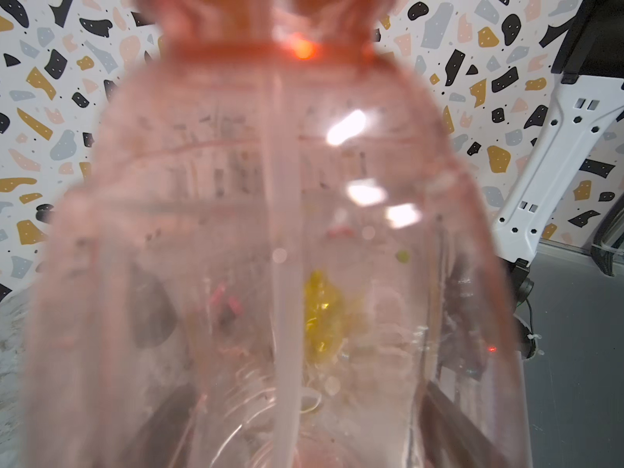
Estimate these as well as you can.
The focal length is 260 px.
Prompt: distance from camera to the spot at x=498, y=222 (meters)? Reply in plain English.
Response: The spot at x=498, y=222 appears at a camera distance of 0.349 meters.

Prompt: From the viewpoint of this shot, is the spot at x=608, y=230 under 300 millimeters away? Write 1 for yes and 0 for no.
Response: 0

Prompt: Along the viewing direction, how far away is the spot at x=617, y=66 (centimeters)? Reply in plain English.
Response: The distance from the camera to the spot at x=617, y=66 is 26.3 centimeters.

